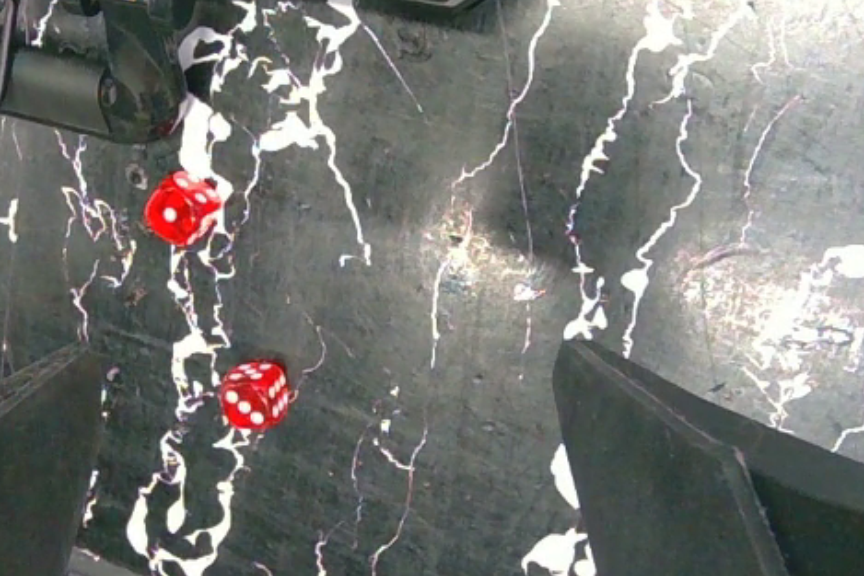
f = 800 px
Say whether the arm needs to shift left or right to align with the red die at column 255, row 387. Left
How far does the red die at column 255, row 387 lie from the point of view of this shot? 258 millimeters
